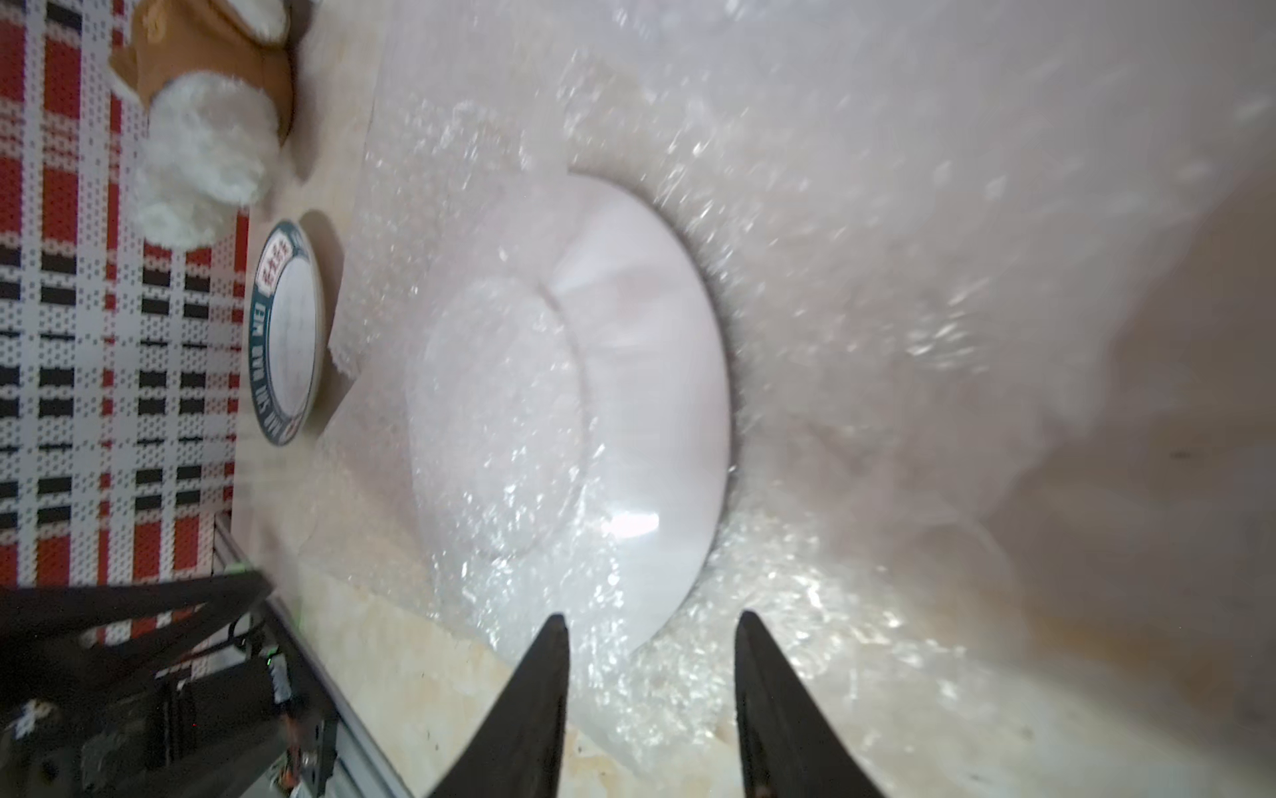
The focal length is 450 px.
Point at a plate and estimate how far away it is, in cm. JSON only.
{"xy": [286, 311], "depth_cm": 41.4}
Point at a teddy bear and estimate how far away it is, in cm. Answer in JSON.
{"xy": [201, 64], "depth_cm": 37.6}
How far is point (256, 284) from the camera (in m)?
0.429
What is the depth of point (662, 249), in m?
0.162
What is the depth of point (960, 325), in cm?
11.3
